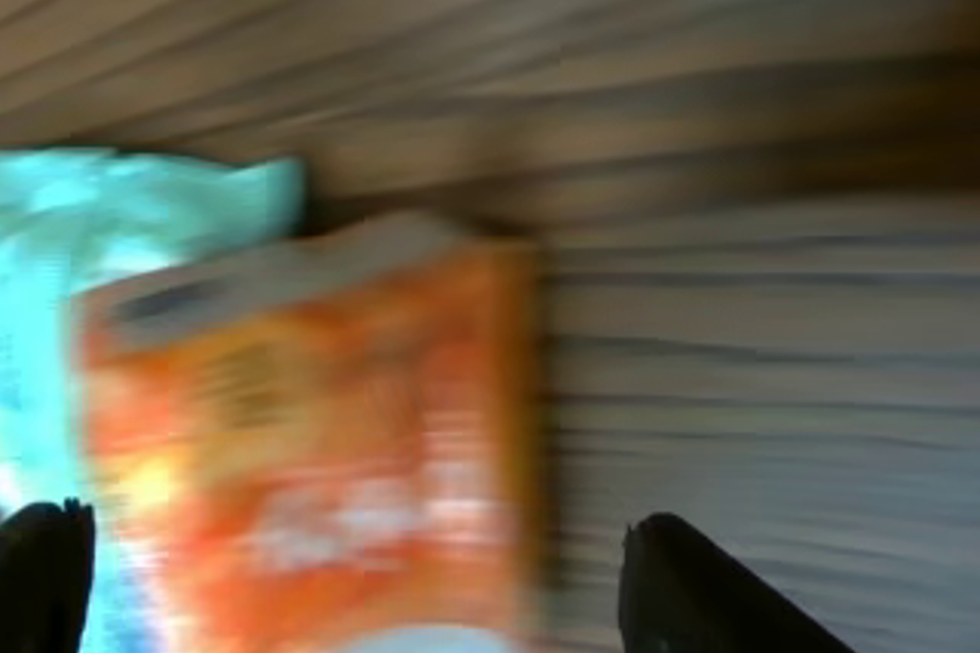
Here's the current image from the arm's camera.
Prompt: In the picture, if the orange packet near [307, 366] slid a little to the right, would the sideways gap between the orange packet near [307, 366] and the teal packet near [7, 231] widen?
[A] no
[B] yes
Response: [B] yes

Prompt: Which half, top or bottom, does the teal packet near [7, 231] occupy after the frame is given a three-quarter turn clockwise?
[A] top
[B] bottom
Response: [B] bottom

